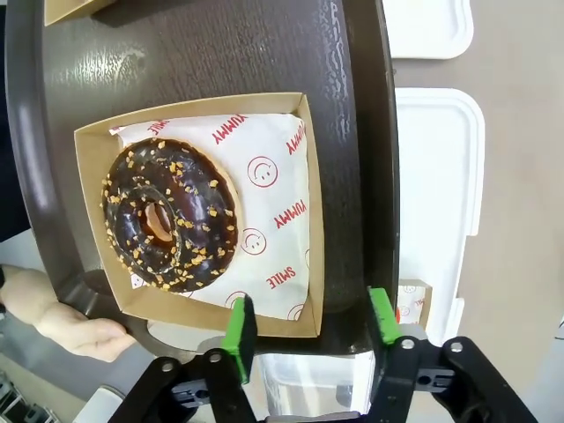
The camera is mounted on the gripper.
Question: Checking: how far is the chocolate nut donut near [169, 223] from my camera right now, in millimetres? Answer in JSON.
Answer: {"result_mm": 164}

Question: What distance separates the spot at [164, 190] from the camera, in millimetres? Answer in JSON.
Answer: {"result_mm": 156}

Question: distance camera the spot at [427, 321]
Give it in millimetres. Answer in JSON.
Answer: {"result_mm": 422}

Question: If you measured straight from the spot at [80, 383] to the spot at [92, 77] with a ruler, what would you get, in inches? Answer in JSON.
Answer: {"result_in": 133.1}

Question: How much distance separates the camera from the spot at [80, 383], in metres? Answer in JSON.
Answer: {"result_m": 2.398}

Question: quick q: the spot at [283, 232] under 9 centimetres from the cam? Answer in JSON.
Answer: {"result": false}

